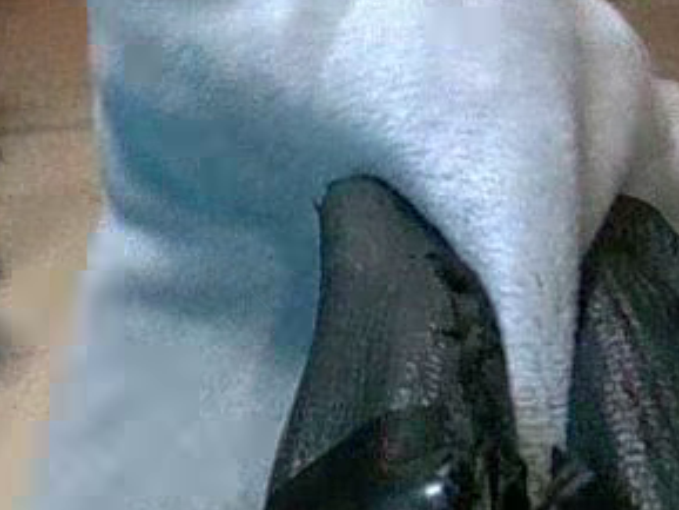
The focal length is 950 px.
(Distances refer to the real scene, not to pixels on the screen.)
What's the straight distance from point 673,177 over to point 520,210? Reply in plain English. Best guess: 56mm.
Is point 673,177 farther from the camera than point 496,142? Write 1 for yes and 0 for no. 1
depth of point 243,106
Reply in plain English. Maybe 107mm.
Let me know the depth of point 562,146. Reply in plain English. Somewhere near 80mm.
